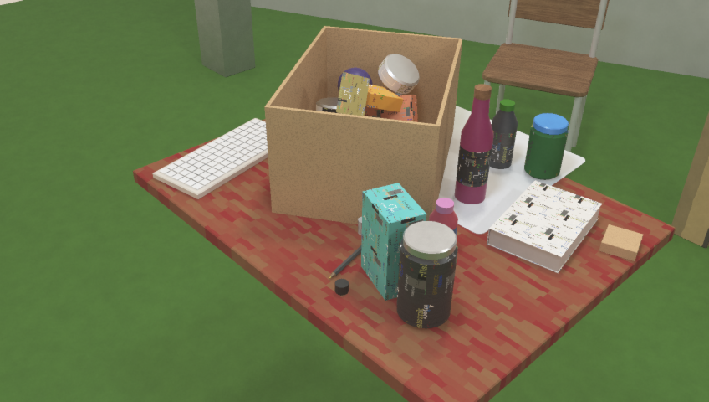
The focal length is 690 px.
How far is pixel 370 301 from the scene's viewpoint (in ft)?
3.642

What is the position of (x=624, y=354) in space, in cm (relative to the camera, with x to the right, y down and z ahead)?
(87.5, 49.8, 225.1)

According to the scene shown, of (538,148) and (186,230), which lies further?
(186,230)

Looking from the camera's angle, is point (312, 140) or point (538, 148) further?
point (538, 148)

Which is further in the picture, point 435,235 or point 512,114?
point 512,114

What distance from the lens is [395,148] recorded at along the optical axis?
117.3 centimetres

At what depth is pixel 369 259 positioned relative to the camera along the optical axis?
1132mm

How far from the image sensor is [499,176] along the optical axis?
1.422 meters

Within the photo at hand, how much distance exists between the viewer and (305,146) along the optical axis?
121.0 centimetres

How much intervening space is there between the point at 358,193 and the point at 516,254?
0.297 metres

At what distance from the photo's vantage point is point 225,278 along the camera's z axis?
2.542 metres

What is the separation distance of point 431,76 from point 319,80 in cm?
24.4

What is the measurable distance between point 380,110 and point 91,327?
4.765 ft

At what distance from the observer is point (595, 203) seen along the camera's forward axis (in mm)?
1282

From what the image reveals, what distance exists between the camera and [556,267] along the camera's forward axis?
1169 mm

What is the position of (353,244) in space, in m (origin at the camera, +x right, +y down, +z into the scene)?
(-0.002, 0.078, 1.230)

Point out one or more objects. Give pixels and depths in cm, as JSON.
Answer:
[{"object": "card", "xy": [353, 95], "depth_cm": 131.0}, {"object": "keyboard", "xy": [217, 161], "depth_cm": 142.9}, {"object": "pencil", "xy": [346, 262], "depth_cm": 117.6}, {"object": "box", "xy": [383, 99], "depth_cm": 135.8}]

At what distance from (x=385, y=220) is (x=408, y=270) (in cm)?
8.3
